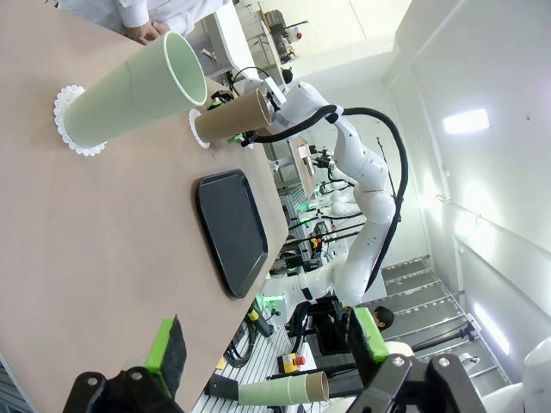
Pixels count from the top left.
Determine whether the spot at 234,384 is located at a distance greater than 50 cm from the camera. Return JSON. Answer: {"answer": true}
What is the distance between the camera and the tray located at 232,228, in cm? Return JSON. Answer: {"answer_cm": 75.4}
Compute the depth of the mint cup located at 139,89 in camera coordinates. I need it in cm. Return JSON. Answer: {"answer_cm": 26.5}
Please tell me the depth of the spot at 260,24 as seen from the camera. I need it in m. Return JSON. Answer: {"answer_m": 4.177}
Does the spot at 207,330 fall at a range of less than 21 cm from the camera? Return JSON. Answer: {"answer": false}
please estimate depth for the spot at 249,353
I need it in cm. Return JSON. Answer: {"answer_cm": 96.4}
